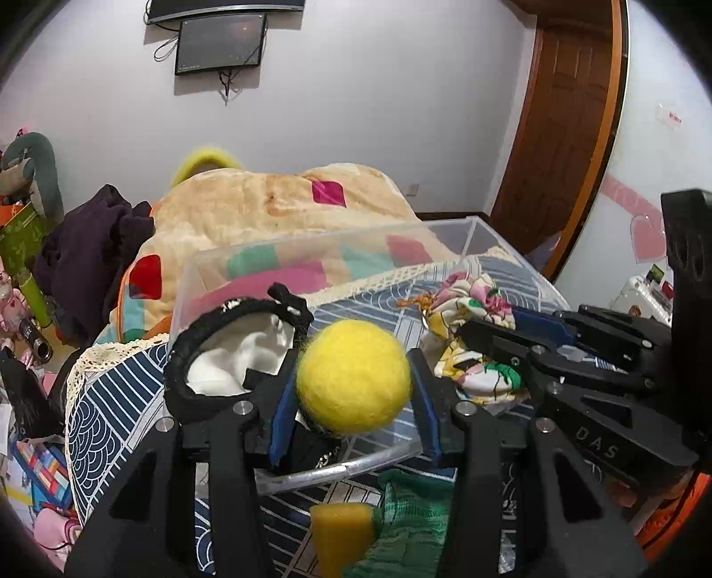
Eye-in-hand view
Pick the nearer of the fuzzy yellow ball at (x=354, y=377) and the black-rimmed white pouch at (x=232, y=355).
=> the fuzzy yellow ball
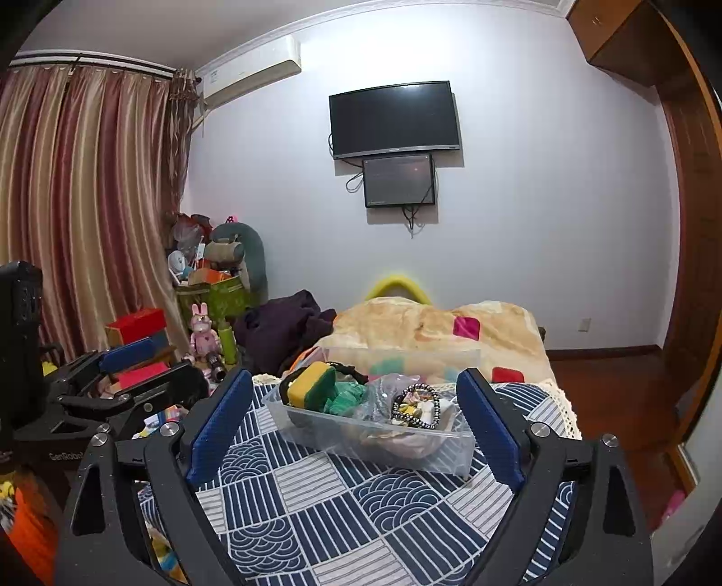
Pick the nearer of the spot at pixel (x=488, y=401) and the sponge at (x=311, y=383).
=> the spot at pixel (x=488, y=401)
